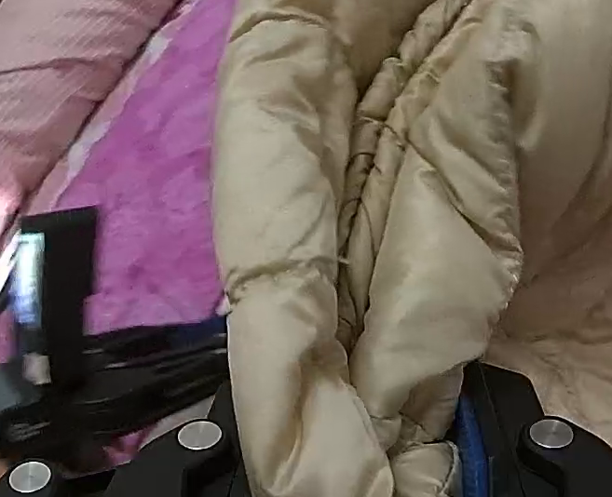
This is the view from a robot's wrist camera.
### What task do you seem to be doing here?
Handling or folding bedding

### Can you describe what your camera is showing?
Puffy, shiny beige quilted fabric is bunched up between black gripper parts, with pink and purple fabrics on the left and another black device reaching in from the lower left.

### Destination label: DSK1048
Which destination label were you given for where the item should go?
The destination label is DSK1048.

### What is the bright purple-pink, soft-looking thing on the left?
A blanket or fabric cover

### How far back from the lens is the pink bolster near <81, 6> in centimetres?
79.9

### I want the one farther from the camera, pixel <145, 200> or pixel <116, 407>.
pixel <145, 200>

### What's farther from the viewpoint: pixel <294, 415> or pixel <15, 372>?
pixel <15, 372>

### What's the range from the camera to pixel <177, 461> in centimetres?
7.8

